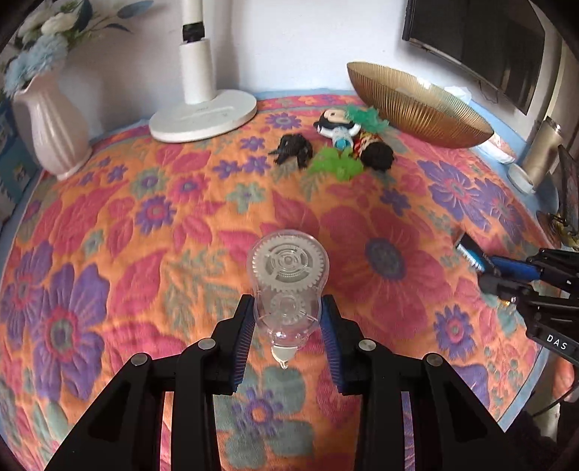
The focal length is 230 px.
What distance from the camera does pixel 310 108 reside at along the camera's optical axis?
0.308 metres

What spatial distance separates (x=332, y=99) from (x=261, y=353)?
1.250 feet

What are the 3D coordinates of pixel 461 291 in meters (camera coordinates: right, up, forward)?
(0.136, -0.043, 0.139)

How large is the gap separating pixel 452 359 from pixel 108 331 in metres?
0.229

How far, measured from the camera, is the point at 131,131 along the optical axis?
26.0cm

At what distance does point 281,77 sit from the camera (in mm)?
371

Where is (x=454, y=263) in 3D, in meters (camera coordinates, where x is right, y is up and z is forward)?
(0.139, -0.022, 0.155)

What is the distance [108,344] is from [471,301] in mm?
264

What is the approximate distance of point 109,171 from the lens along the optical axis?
20.2 centimetres

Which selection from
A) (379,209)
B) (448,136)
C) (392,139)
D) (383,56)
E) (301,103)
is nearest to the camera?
(379,209)

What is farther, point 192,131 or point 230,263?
point 192,131

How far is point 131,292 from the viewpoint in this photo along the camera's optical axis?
0.125 metres

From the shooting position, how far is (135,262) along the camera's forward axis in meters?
0.139

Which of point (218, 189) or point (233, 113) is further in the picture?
point (233, 113)

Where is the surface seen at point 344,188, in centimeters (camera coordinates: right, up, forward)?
(4.9, 4.2, 19.8)

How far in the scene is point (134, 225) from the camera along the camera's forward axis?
0.159m

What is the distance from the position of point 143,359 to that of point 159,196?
15.8cm

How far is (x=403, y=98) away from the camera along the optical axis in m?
0.210

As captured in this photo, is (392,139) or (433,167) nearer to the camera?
(433,167)

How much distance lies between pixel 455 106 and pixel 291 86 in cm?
34.1

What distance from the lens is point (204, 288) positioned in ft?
0.436

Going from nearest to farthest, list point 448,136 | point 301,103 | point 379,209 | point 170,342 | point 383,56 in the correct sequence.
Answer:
point 170,342 < point 379,209 < point 448,136 < point 301,103 < point 383,56

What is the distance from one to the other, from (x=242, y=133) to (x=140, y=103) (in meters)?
0.249
